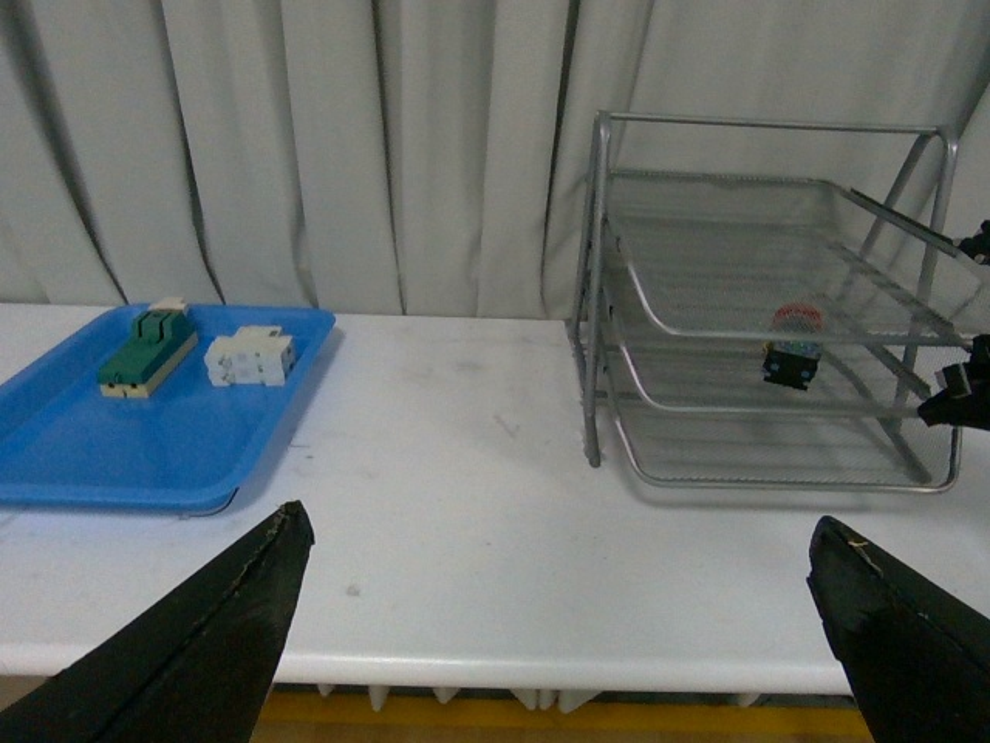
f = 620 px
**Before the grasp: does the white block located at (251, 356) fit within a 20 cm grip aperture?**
Yep.

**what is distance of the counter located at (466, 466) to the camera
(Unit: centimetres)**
52.5 cm.

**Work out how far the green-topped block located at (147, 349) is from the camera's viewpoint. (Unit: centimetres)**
61.9 cm.

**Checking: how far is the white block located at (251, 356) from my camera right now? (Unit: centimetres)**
60.8 cm.

